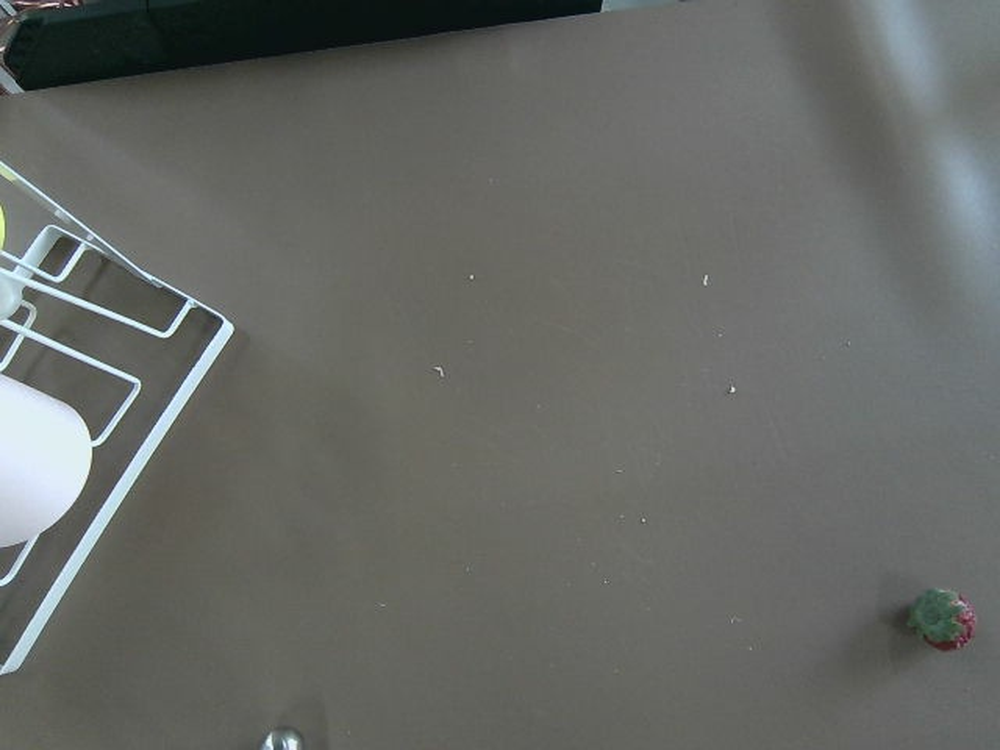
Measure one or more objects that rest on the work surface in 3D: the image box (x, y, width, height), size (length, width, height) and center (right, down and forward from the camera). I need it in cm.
- red strawberry: [908, 589, 69, 63]; [3.1, 2.7, 2.8]; [24.0, 13.4, 39.8] cm

